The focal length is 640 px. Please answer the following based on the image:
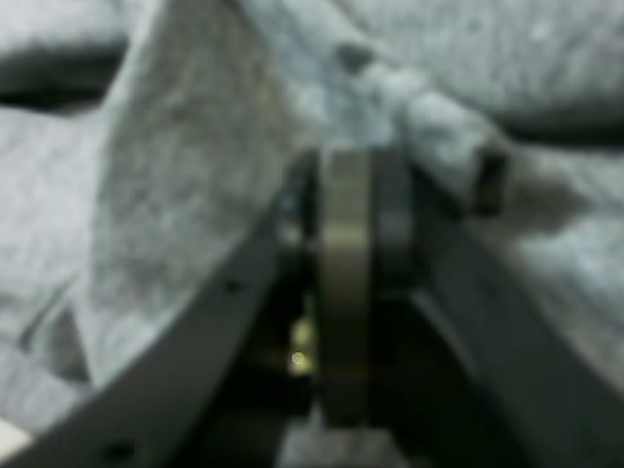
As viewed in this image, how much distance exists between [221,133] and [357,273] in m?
0.055

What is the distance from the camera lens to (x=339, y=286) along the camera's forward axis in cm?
9.1

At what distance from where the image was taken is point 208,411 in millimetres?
67

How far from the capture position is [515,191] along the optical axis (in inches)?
4.23

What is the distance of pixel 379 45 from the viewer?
11.5 centimetres

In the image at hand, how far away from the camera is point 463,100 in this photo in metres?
0.110

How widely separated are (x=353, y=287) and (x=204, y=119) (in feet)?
0.192

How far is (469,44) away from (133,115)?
67mm

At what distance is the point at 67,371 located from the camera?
153mm

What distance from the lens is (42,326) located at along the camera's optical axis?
0.498ft

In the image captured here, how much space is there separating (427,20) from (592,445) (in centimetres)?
7.9

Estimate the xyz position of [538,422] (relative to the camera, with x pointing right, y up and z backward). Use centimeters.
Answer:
(2.2, -1.9, -6.1)

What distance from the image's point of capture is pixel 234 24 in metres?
0.135

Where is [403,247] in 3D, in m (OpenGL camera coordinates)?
(0.013, -0.002, -0.089)

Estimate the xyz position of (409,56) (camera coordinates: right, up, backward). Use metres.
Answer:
(0.018, 0.032, -0.114)

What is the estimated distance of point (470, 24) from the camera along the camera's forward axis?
0.350 feet

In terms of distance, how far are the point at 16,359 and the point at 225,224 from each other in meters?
0.070

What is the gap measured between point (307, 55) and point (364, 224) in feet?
0.160
